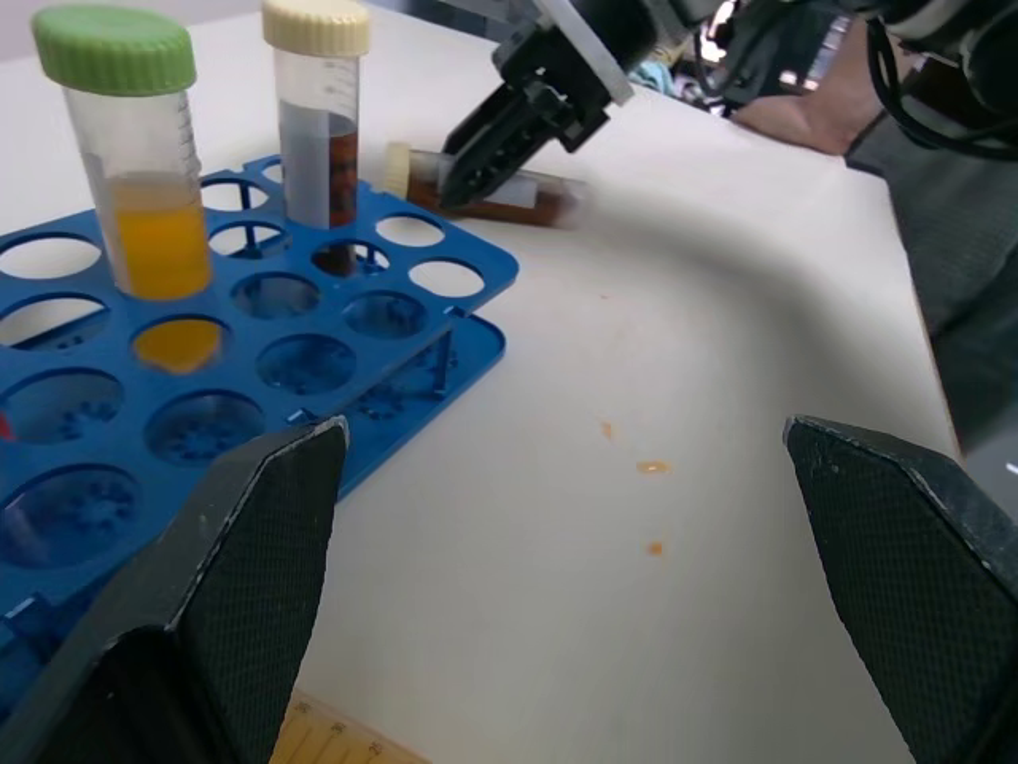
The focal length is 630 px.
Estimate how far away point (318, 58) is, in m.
0.203
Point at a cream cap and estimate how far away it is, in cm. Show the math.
Position in the image: (309, 27)
Edge pixels: (263, 28), (368, 28)
Size in the image = 368 - 263 = 105 px
Real size ≈ 3.3 cm
Depth = focal length · real size / size in the image = 630 · 3.3 / 105 = 19.8 cm
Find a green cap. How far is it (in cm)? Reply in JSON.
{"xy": [97, 48], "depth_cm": 14.7}
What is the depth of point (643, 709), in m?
0.167
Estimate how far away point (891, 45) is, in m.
0.316
